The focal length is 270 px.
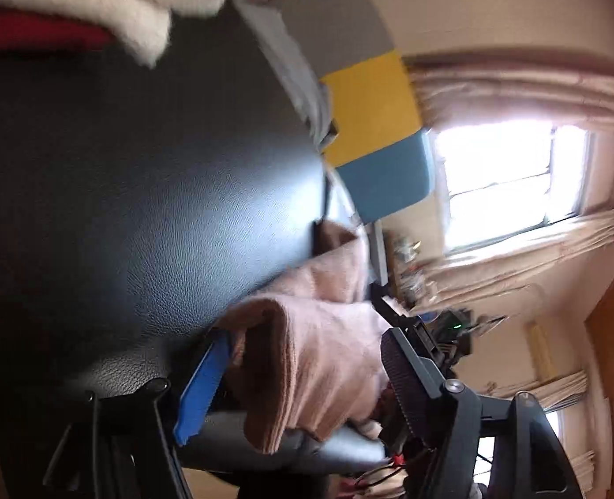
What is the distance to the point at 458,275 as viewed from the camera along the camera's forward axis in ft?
5.47

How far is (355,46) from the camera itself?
720mm

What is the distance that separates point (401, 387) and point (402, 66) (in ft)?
3.43

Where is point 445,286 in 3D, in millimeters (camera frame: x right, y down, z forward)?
(956, 252, 1697)

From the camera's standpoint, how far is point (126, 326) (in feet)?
0.29

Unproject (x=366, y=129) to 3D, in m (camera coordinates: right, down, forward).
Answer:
(0.220, -0.442, 0.925)

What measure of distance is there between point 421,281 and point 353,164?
0.94 metres

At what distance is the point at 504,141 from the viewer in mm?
1213

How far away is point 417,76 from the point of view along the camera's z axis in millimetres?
872

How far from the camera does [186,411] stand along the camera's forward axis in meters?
0.06

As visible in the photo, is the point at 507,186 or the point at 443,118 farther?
the point at 507,186

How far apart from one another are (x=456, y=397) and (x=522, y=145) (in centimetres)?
185.9

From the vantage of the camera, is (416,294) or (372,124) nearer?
(372,124)

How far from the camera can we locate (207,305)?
140 mm

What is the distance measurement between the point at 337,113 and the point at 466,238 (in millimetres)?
1356

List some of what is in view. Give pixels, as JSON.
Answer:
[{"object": "sweater", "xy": [323, 346]}]

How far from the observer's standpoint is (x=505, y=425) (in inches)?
2.02
